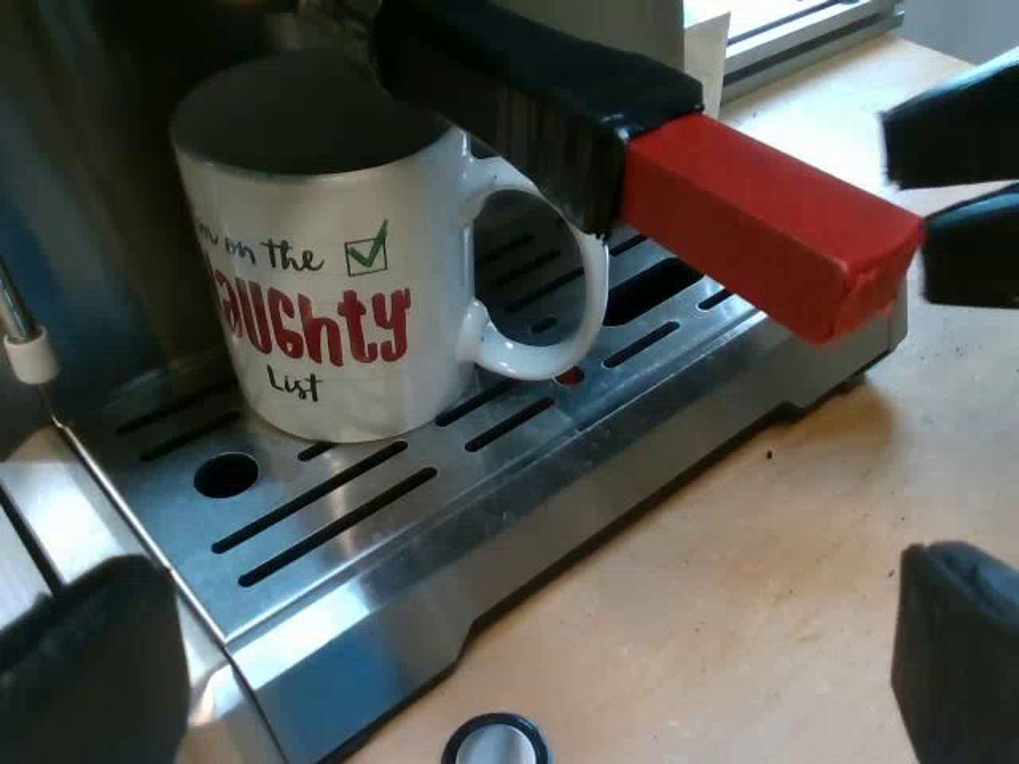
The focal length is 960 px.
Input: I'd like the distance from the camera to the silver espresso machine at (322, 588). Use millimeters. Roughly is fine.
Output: 266 mm
